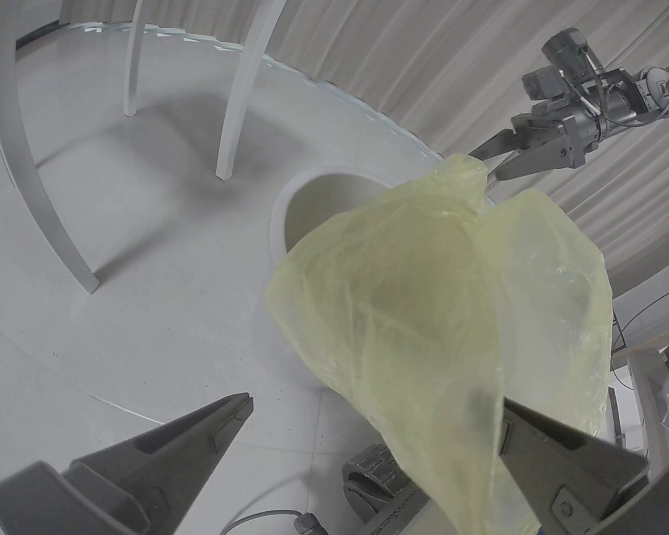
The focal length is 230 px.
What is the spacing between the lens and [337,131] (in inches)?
33.22

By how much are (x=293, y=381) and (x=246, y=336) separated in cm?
10.0

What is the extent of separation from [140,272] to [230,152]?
27.7cm

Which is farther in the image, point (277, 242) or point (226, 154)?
point (226, 154)

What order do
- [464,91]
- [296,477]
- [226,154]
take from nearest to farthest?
[296,477]
[226,154]
[464,91]

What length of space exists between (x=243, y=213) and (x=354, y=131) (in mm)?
725

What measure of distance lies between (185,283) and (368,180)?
1.018 feet

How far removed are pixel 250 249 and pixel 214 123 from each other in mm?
433

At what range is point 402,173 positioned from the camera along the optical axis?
35.85 inches

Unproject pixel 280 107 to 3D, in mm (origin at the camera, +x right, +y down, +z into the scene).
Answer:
(-208, -593, 758)

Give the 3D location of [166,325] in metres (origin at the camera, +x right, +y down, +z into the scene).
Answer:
(-0.244, 0.080, 0.290)

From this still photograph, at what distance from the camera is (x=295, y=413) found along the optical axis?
30.4 cm

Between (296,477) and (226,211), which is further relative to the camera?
(226,211)

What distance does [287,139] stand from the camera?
0.658 metres

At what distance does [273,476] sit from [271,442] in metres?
0.048

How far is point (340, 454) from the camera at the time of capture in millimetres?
292

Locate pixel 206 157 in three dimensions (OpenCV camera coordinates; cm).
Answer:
(-30.0, -25.8, 48.1)

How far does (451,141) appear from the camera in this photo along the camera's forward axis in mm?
1239

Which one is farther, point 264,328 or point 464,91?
point 464,91

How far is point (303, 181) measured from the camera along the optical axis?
0.640 ft

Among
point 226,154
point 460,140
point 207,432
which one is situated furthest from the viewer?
point 460,140

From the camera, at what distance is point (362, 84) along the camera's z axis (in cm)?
107.9

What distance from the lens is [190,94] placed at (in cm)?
58.1
